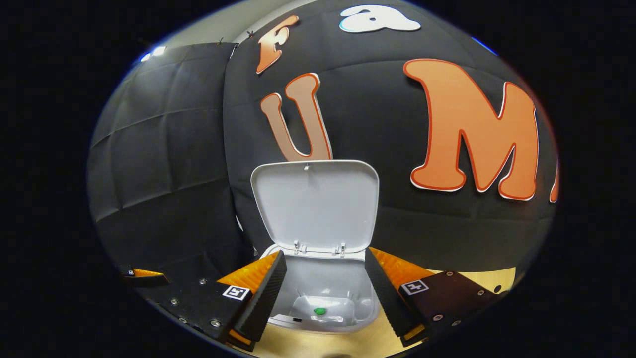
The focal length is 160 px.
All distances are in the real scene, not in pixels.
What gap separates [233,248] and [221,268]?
23.3 cm

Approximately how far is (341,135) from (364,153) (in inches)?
2.93

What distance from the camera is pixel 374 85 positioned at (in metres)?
0.25

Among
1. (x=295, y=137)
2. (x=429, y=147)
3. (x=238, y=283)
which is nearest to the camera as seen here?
(x=238, y=283)

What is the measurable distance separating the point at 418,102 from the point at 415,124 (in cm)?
5.0

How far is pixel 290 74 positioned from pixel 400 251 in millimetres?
671

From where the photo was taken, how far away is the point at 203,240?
2.078 feet

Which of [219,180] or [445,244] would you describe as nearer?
[445,244]

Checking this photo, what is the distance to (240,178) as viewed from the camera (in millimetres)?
578

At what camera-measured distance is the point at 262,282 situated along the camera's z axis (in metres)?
0.09

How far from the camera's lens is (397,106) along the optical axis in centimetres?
24.4

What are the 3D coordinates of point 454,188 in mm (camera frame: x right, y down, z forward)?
(262, 11, 224)

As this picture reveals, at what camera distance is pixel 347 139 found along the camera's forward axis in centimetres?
35.2

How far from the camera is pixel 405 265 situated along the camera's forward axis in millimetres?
95

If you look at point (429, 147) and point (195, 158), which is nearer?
point (429, 147)

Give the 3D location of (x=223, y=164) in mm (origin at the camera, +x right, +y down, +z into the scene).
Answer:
(-428, -94, 628)

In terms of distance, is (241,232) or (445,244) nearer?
(445,244)

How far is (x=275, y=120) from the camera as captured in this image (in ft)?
1.41

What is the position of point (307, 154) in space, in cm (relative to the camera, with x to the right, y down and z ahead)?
(-2.9, -8.8, 42.8)

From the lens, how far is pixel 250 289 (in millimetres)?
75

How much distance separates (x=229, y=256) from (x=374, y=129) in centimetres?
88.3

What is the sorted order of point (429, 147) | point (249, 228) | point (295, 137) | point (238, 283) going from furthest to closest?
1. point (249, 228)
2. point (295, 137)
3. point (429, 147)
4. point (238, 283)

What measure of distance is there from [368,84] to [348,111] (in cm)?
8.7
